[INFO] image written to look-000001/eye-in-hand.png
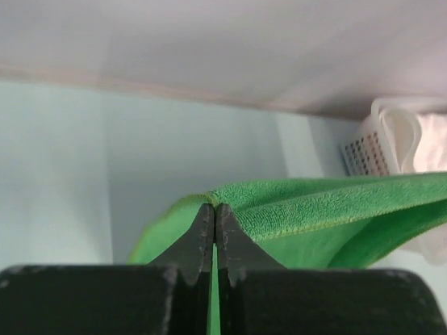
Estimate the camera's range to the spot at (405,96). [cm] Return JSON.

{"answer_cm": 58.6}

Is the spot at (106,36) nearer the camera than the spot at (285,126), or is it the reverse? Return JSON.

{"answer": "spot at (106,36)"}

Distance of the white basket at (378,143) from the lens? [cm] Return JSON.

{"answer_cm": 48.5}

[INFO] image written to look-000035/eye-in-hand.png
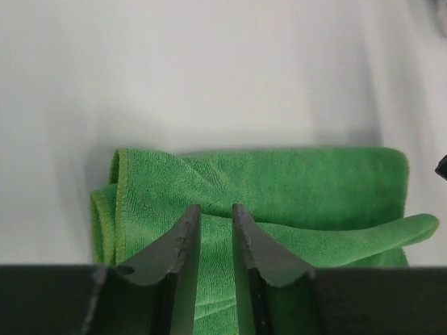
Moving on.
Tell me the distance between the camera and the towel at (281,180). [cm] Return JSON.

{"answer_cm": 25.9}

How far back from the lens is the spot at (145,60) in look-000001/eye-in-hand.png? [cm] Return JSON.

{"answer_cm": 35.0}

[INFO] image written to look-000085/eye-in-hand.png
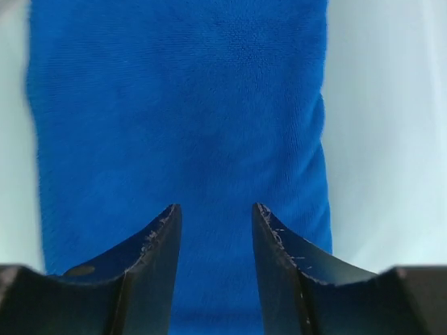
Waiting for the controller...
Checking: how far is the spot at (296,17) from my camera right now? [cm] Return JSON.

{"answer_cm": 17.9}

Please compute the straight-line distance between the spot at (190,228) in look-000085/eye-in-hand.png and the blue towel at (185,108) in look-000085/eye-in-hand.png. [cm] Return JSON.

{"answer_cm": 6.7}

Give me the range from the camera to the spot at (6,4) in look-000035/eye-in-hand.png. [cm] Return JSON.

{"answer_cm": 18.8}

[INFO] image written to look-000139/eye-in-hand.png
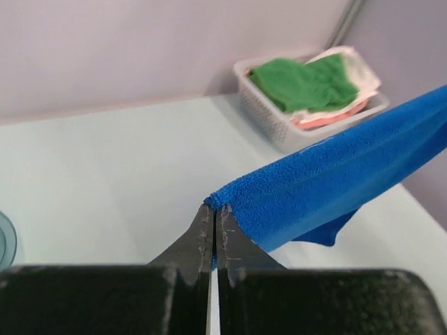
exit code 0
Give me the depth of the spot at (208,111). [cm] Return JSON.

{"answer_cm": 77.7}

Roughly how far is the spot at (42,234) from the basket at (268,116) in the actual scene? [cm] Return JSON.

{"answer_cm": 50.0}

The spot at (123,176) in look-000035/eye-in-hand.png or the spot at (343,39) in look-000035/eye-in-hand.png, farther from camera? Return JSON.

{"answer": "spot at (343,39) in look-000035/eye-in-hand.png"}

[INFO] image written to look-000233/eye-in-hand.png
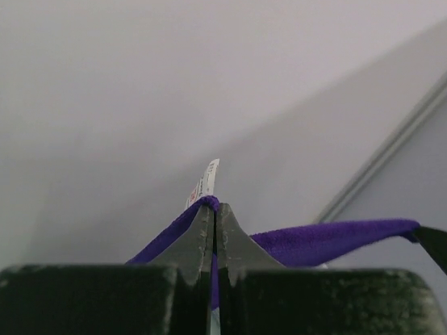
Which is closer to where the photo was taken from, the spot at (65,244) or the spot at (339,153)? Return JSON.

{"answer": "spot at (65,244)"}

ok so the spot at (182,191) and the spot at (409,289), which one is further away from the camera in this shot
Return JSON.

{"answer": "spot at (182,191)"}

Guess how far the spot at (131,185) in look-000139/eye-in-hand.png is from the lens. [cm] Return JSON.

{"answer_cm": 58.2}

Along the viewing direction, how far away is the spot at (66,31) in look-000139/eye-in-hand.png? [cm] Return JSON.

{"answer_cm": 54.4}

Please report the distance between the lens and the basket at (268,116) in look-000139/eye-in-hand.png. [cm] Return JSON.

{"answer_cm": 71.1}

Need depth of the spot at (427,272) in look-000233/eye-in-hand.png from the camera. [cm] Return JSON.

{"answer_cm": 67.4}

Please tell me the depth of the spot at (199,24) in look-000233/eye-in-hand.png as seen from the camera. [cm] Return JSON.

{"answer_cm": 35.0}

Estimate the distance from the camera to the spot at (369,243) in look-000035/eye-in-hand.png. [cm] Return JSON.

{"answer_cm": 26.3}

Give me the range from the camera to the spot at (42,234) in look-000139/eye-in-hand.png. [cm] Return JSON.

{"answer_cm": 48.0}

